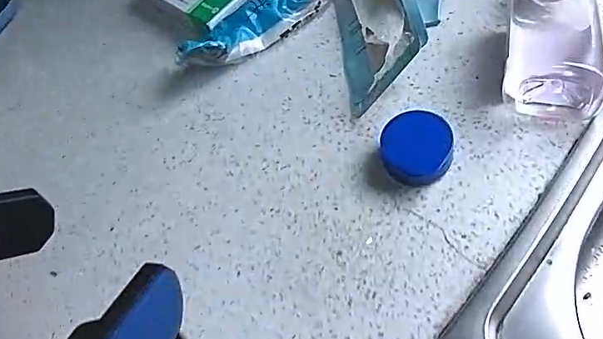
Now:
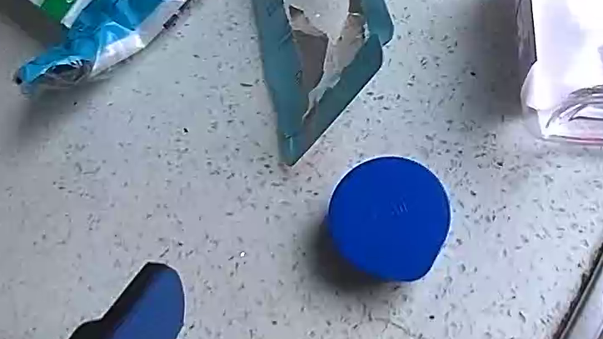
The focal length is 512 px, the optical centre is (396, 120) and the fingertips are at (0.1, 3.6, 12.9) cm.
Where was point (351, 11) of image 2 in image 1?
[404, 31]
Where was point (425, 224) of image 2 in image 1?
[437, 145]
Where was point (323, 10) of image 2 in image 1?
[386, 32]
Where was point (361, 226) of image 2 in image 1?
[397, 147]
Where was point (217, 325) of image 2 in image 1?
[296, 210]
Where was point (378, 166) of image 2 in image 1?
[411, 115]
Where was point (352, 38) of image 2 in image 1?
[403, 43]
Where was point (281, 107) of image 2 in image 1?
[354, 87]
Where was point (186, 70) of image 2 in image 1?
[292, 64]
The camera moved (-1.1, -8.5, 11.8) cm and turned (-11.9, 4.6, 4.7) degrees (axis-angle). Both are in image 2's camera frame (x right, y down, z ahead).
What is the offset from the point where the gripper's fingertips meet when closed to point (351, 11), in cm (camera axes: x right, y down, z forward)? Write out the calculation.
Same point in image 1: (404, 31)
Lens distortion: small
Corrected for the turn = (404, 31) rotated by (11.9, -4.6, -4.7) degrees = (350, -83)
Parallax in y = -83 - 11 = -94 px
Pixels from centre = -83 - 120 = -203 px
Depth = (focal length × move down - pixels from centre × move ahead) / parallax = (512 × (-8.5) - (-203) × 11.8) / (-94) = (-4352 - (-2395.4)) / (-94) = -1956.6 / (-94) = 20.8 cm
Right of the camera = (x - centre x) × depth / focal length = (351 - 396) × 20.8 / 512 = -1.8 cm
Down from the camera = (y - centre y) × depth / focal length = (11 - 120) × 20.8 / 512 = -4.4 cm
From the fingertips = (right, down, depth) - fingertips = (-1.8, -4.4, 20.8) - (0.1, 3.6, 12.9) = (-1.9, -8.0, 7.9) cm
Between the fingers? no
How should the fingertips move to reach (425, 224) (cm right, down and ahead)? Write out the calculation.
Same point in image 1: (437, 145)
Lens distortion: small
Corrected for the turn = (437, 145) rotated by (11.9, -4.6, -4.7) degrees = (393, 36)
Parallax in y = 36 - 224 = -188 px
Pixels from centre = 36 - 120 = -84 px
Depth = (focal length × move down - pixels from centre × move ahead) / parallax = (512 × (-8.5) - (-84) × 11.8) / (-188) = (-4352 - (-991.2)) / (-188) = -3360.8 / (-188) = 17.9 cm
Right of the camera = (x - centre x) × depth / focal length = (425 - 396) × 17.9 / 512 = 1.0 cm
Down from the camera = (y - centre y) × depth / focal length = (224 - 120) × 17.9 / 512 = 3.6 cm
From the fingertips = (right, down, depth) - fingertips = (1.0, 3.6, 17.9) - (0.1, 3.6, 12.9) = (0.9, 0.0, 5.0) cm
Between the fingers? no
